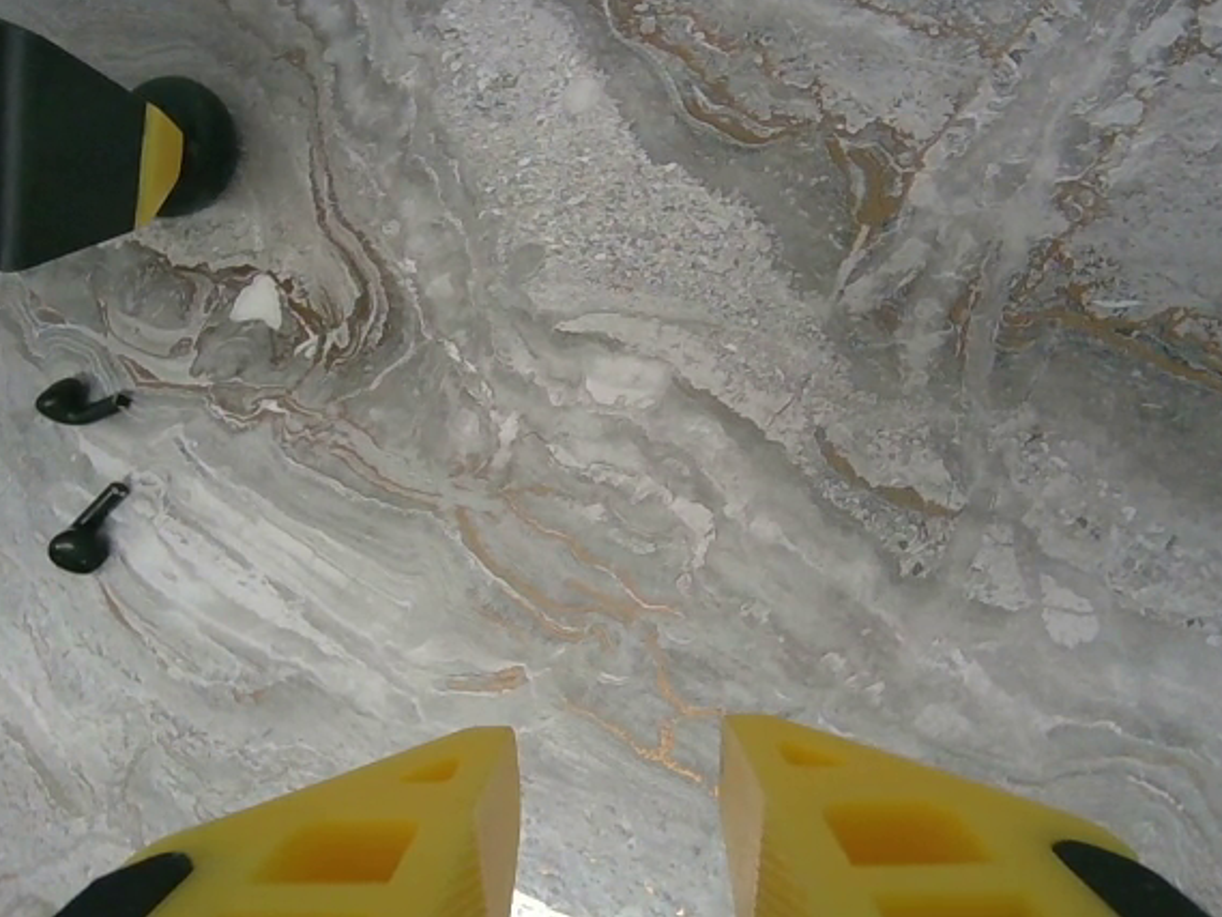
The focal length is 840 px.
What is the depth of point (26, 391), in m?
0.307
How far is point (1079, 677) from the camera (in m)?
0.191
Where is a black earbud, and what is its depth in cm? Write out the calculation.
Location: (63, 402)
Edge pixels: (37, 401), (129, 401)
Apparent size = 129 − 37 = 92 px
Physical size ≈ 3.3 cm
Depth = focal length × physical size ÷ apparent size = 840 × 3.3 ÷ 92 = 30.1 cm
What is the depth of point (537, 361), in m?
0.246
